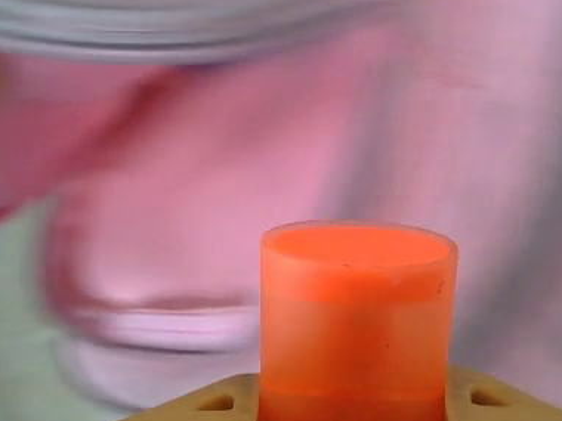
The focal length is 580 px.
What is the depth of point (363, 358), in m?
0.070
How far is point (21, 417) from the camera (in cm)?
50.0
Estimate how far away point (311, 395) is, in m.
0.070
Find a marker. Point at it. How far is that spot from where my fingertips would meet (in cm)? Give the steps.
Where the fingertips would meet: at (354, 401), depth ≈ 9.4 cm
Marker: at (358, 294), depth ≈ 6.9 cm
Forward = object depth - fingertip depth = 6.9 - 9.4 = -2.5 cm
Right of the fingertips ≈ 0.0 cm
Down from the fingertips ≈ -2.2 cm
Total distance = √(forward² + right² + down²) = √((-2.5)² + 0.0² + (-2.2)²) = 3.3 cm
